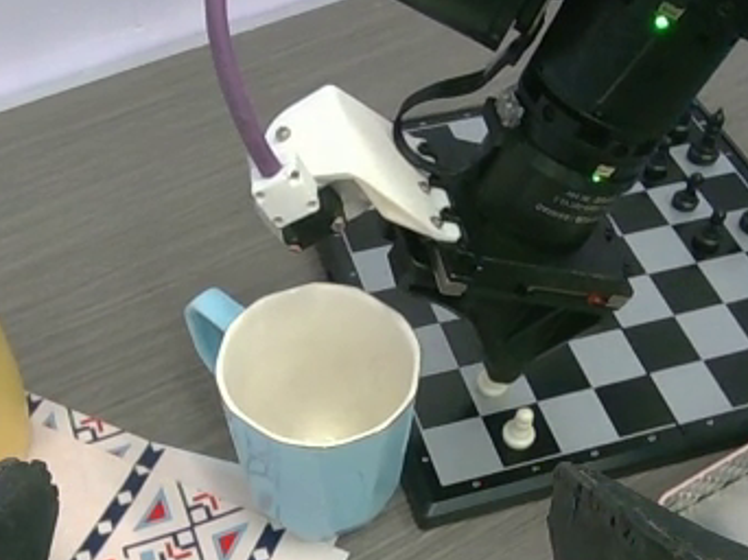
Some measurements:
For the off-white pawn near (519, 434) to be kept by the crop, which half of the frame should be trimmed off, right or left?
left
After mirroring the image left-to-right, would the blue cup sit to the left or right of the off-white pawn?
right
